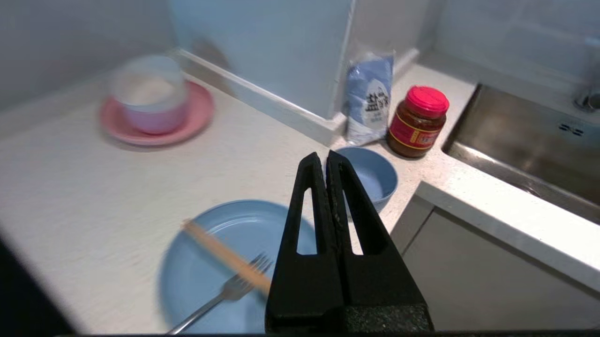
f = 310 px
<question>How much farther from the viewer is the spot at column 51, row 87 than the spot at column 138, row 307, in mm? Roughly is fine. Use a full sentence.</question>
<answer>The depth of the spot at column 51, row 87 exceeds that of the spot at column 138, row 307 by 209mm.</answer>
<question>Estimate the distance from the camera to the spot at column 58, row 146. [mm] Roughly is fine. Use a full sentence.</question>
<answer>The z-distance from the camera to the spot at column 58, row 146 is 494mm.</answer>
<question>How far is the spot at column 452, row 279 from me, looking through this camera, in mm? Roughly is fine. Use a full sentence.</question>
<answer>The depth at the spot at column 452, row 279 is 653mm.</answer>
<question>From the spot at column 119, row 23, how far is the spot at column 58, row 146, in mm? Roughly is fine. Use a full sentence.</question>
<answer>The vector from the spot at column 119, row 23 to the spot at column 58, row 146 has a length of 267mm.</answer>
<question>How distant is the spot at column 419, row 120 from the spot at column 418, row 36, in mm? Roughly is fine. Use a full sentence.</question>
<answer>Between the spot at column 418, row 36 and the spot at column 419, row 120, the distance is 371mm.</answer>
